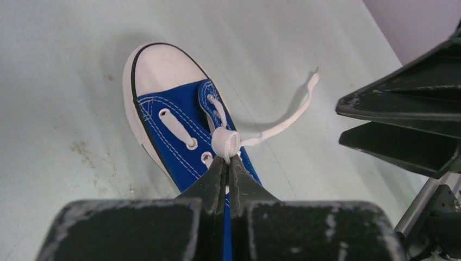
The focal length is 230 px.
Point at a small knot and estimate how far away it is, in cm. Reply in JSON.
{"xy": [224, 138], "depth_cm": 12.1}
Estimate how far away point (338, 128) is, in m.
0.34
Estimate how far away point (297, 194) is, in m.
0.27
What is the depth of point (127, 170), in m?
0.20
